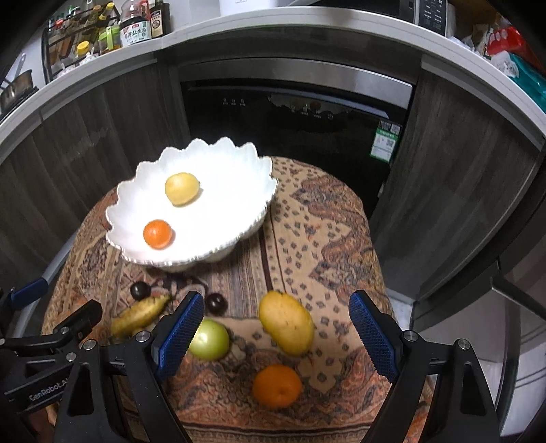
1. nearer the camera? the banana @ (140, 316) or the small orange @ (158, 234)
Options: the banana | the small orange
the banana
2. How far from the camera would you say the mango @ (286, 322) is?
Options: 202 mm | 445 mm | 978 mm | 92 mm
202 mm
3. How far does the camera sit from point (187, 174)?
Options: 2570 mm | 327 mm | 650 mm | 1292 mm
327 mm
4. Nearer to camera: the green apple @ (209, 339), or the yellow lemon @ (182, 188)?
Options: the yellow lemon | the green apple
the green apple
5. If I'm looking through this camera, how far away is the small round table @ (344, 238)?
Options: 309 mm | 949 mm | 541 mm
309 mm
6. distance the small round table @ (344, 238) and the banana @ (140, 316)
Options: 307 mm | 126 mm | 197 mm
307 mm
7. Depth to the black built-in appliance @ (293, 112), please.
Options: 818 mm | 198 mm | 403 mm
403 mm
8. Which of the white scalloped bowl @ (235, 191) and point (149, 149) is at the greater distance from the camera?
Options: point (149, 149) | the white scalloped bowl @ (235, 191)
point (149, 149)
